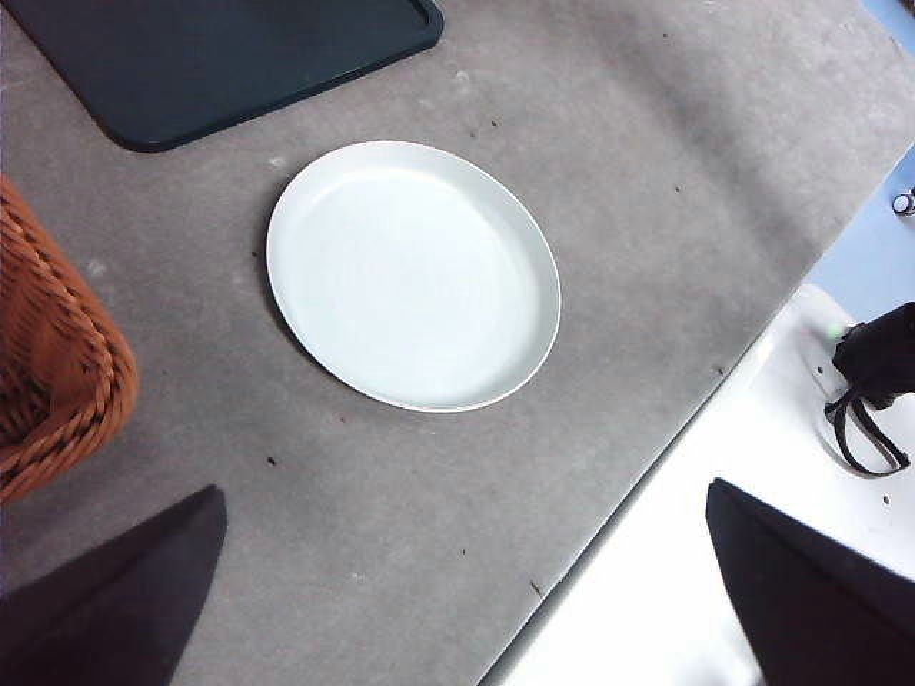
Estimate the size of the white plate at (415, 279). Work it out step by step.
Physical size ~ 18.8 cm
Edges: (275, 207), (550, 345)
Size in pixels = sqrt((550 - 275)**2 + (345 - 207)**2) = 308 px
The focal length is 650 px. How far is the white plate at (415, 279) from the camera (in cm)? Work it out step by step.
Depth = focal length * physical size / size in pixels = 650 * 18.8 / 308 = 39.7 cm
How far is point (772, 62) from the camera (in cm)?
68.4
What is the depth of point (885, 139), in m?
0.708
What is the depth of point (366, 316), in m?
0.387
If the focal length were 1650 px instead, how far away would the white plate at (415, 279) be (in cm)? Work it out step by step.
Depth = focal length * physical size / size in pixels = 1650 * 18.8 / 308 = 100.7 cm
